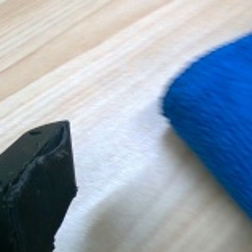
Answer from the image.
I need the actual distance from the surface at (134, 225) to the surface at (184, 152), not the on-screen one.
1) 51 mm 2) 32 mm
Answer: 2)
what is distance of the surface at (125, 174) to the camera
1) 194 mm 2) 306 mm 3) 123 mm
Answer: 3)
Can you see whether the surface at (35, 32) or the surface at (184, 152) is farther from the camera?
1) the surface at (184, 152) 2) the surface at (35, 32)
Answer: 2)
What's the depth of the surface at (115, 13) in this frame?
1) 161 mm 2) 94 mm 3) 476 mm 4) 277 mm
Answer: 1)
